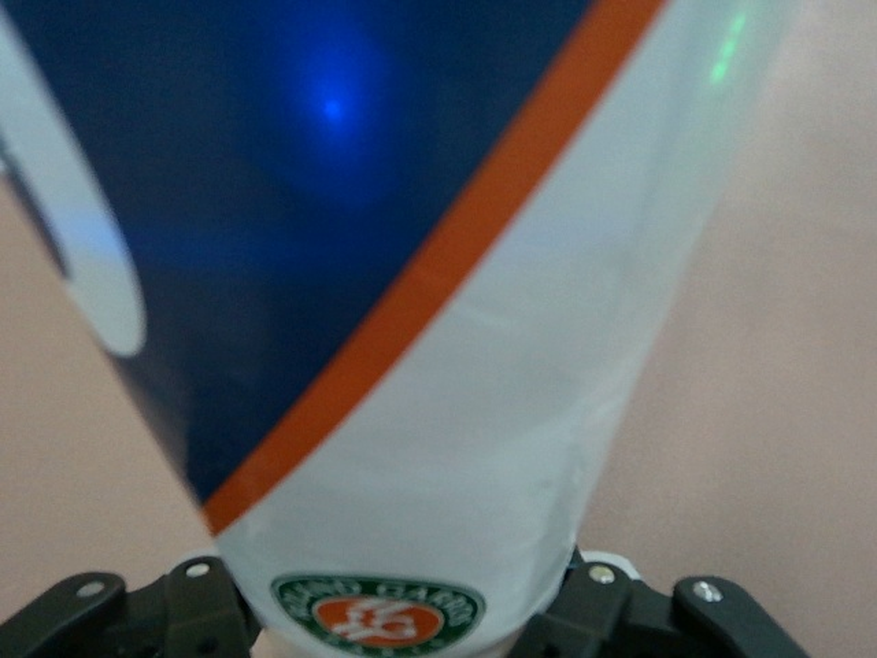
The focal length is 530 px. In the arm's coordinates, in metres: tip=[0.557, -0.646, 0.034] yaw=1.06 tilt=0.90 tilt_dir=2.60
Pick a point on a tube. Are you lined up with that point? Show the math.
Tube: pixel (452, 413)
Going straight down, the gripper lands at: (409, 535)
Error right in the picture ~ 0.010 m
Error up in the picture ~ -0.016 m, after correcting for the viewing angle (in raw pixels, the point is above the landing spot)
Picture right, in the arm's axes = (cos(yaw), sin(yaw)) = (cos(1.06), sin(1.06)) = (0.489, 0.872)
Picture up, in the arm's axes = (-sin(yaw), cos(yaw)) = (-0.872, 0.489)
Move = error right * picture right + error up * picture up = 0.010 * (0.489, 0.872) + (-0.016) * (-0.872, 0.489) = (0.019, 0.001) m
Goal = tip + move = (0.557, -0.646) + (0.019, 0.001) = (0.576, -0.645) m
Length of the move = sqrt(0.019**2 + 0.001**2) = 0.019 m
Lined up (within 0.02 m)? 0.019 < 0.02, so yes
